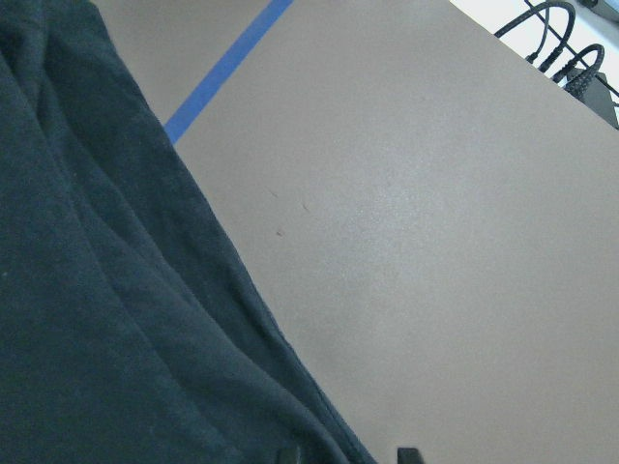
Query: pixel <405, 226> or pixel <547, 169> nearer to camera
Format: JSON
Result: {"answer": "pixel <405, 226>"}
Query: Report the point-to-point distance between pixel <268, 65> and pixel <405, 226>. I need it in inches. Round it. Format: JSON
Result: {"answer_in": 5}
Query: How far back from the lens is pixel <268, 65> in inches? Round it. Format: JSON
Result: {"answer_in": 10}
Query: Could you estimate how far pixel <351, 219> is from the camera in inches? Round it. Format: JSON
Result: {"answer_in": 10}
Query: How far away does pixel <346, 155> sit from the point where this was shot in inches? Round it. Format: JSON
Result: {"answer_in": 10}
Query: What is the depth value of pixel <408, 35> in inches? Round it. Format: JSON
Result: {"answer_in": 12}
Query: Estimate depth: pixel <233, 208>. I need it in inches. Round it. Format: JSON
Result: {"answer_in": 9}
